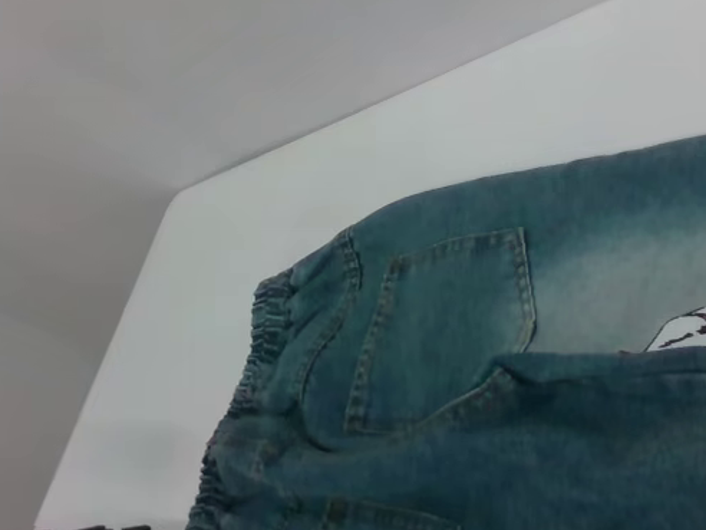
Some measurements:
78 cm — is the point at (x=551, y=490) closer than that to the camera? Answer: Yes
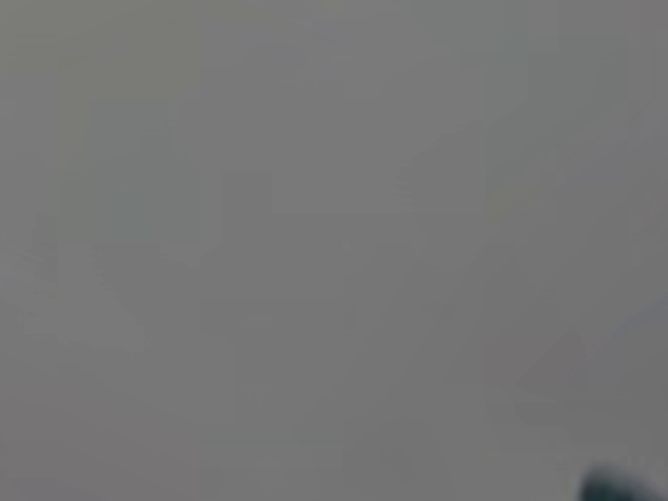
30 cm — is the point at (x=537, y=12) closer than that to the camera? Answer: No
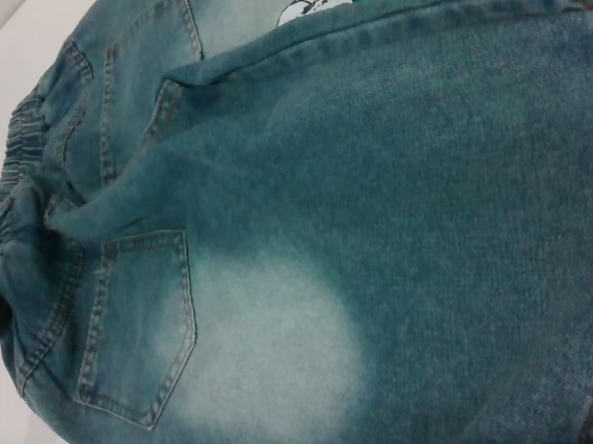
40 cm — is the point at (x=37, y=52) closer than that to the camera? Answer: No
